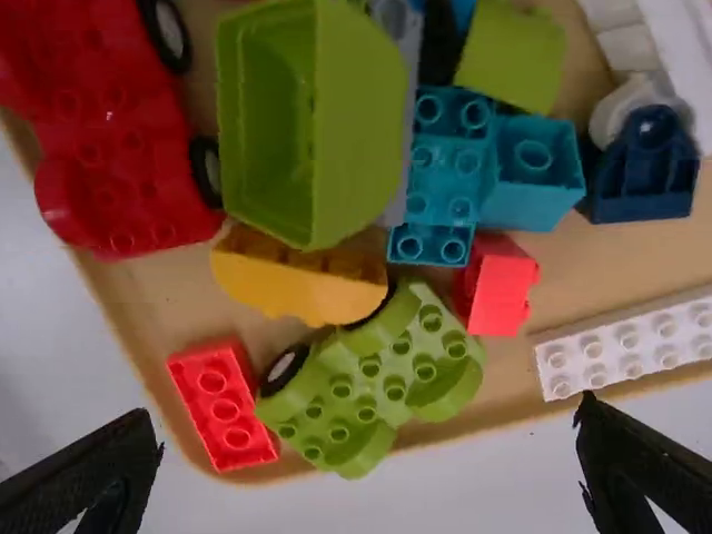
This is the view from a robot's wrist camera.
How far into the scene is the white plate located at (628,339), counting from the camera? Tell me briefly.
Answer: The camera is 7.7 inches from the white plate located at (628,339).
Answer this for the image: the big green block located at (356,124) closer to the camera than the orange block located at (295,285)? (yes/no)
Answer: yes
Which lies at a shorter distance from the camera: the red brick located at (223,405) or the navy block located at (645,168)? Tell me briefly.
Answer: It looks like the navy block is nearer.
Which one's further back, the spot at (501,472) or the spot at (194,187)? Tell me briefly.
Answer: My answer is the spot at (501,472).
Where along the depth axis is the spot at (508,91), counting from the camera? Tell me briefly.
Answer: The camera is 5.4 inches from the spot at (508,91).
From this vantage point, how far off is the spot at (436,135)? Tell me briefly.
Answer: Approximately 5.9 inches.
